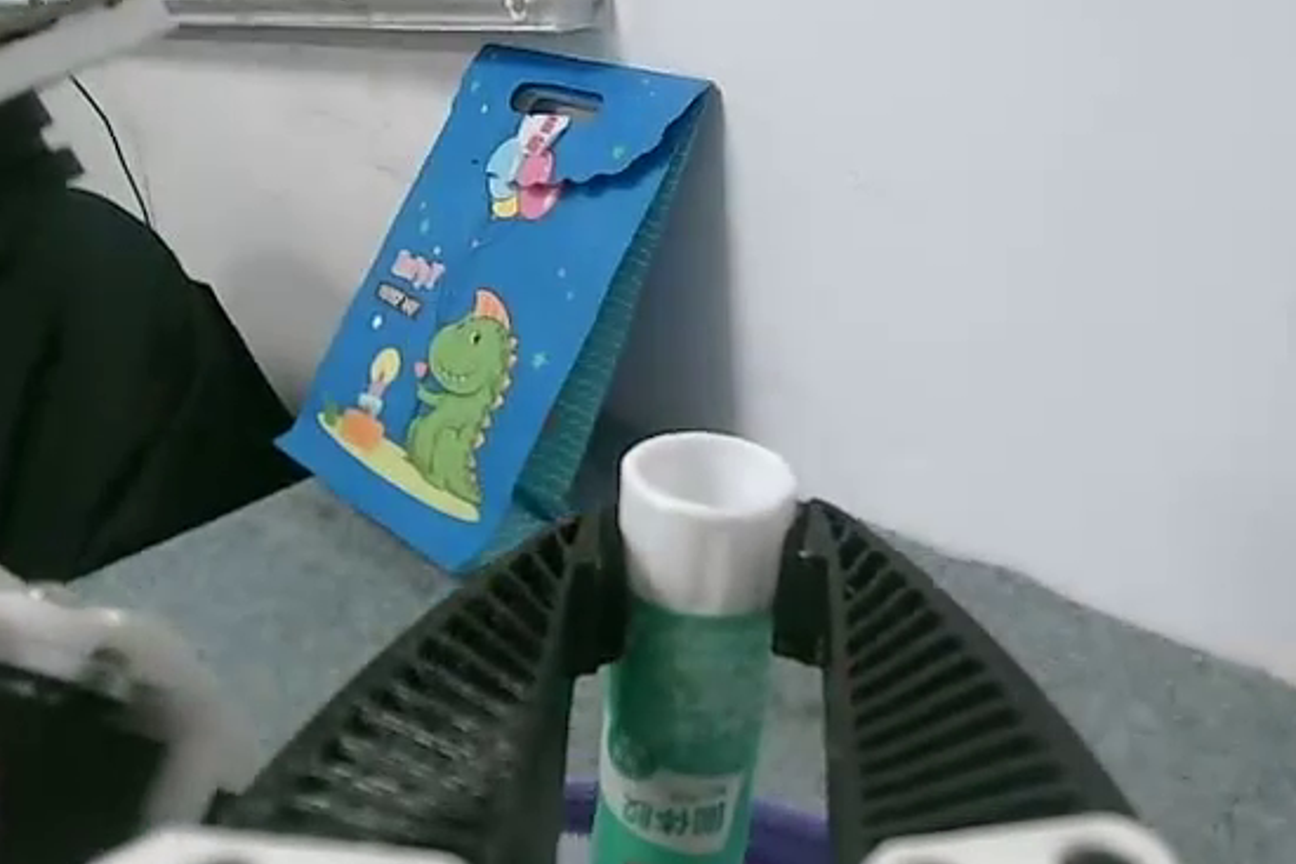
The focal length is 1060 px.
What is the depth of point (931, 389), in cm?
49.6
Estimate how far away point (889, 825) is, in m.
0.080
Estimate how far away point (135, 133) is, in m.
1.065
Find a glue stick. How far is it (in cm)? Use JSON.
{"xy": [684, 712], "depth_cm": 12.4}
